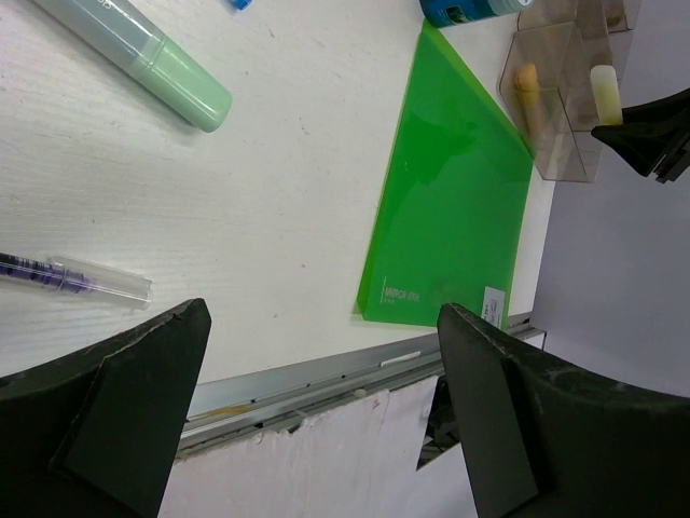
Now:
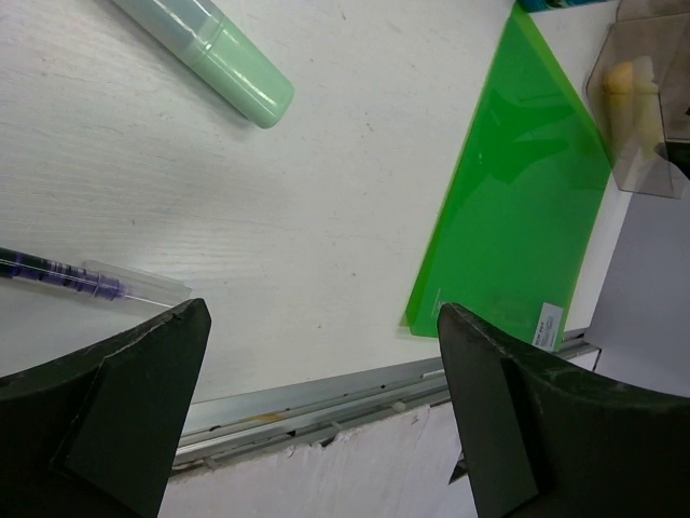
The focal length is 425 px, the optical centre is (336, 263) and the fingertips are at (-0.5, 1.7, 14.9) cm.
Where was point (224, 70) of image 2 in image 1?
[169, 82]
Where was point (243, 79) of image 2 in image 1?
[185, 90]
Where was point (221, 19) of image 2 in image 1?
[162, 38]
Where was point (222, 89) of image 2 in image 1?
[167, 98]
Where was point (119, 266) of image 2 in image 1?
[82, 261]
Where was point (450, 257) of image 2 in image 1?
[392, 247]
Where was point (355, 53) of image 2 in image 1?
[285, 66]
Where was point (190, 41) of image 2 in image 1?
[135, 57]
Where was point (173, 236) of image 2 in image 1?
[131, 233]
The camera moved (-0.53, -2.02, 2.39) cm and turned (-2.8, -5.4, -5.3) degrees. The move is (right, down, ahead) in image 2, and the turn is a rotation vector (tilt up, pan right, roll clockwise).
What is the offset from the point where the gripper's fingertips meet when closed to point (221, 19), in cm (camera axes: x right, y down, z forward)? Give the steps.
Same point in image 1: (162, 38)
Lens distortion: small, but the parallax is too slight for a reliable depth
Depth ≈ 15.4 cm
Right of the camera = (x - centre x) * depth / focal length = (221 - 336) * 15.4 / 425 = -4.2 cm
Down from the camera = (y - centre y) * depth / focal length = (19 - 263) * 15.4 / 425 = -8.8 cm
From the fingertips = (right, down, depth) - fingertips = (-4.2, -8.8, 15.4) - (-0.5, 1.7, 14.9) = (-3.7, -10.5, 0.5) cm
Between the fingers? no
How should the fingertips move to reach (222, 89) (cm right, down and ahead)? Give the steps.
Same point in image 1: (167, 98)
Lens distortion: small
Without the rotation = (167, 98) rotated by (2.8, 5.4, 5.3) degrees = (225, 66)
Disparity in y = 66 - 89 = -23 px
Pixels from centre = 66 - 263 = -197 px
Depth = (focal length * move down - pixels from centre * move ahead) / disparity = (425 * (-2.02) - (-197) * 2.39) / (-23) = (-858.5 - (-470.83)) / (-23) = -387.67 / (-23) = 16.9 cm
Right of the camera = (x - centre x) * depth / focal length = (222 - 336) * 16.9 / 425 = -4.5 cm
Down from the camera = (y - centre y) * depth / focal length = (89 - 263) * 16.9 / 425 = -6.9 cm
From the fingertips = (right, down, depth) - fingertips = (-4.5, -6.9, 16.9) - (-0.5, 1.7, 14.9) = (-4.0, -8.6, 2.0) cm
Between the fingers? no
